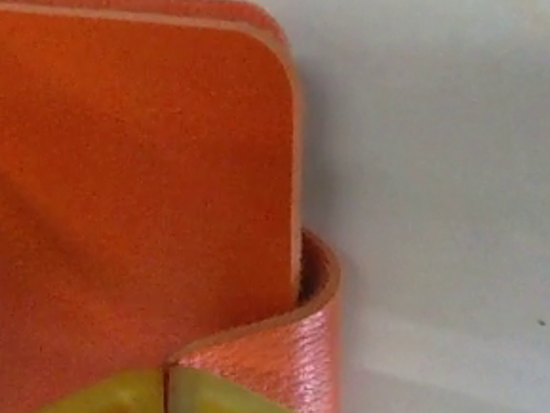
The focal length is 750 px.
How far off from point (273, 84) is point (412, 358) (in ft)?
0.16

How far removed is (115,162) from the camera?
0.10 metres

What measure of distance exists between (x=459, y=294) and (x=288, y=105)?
0.04 m

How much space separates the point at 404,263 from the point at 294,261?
16mm

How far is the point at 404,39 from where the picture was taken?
0.09 meters

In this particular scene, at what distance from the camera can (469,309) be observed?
0.348 ft

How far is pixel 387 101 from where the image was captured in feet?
0.31

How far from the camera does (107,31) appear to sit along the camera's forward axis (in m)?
0.09

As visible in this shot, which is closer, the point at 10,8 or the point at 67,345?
the point at 10,8

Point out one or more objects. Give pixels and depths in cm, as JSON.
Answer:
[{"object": "card holder", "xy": [103, 158], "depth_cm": 9.6}]

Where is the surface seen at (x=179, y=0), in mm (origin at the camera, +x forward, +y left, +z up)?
(94, 12, 26)

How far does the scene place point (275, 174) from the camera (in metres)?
0.09

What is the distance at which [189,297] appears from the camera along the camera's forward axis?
0.10m

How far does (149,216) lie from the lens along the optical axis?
9.9 centimetres

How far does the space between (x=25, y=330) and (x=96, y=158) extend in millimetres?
34

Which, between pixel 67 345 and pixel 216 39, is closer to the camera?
pixel 216 39

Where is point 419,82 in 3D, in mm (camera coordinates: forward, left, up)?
(93, -17, 15)
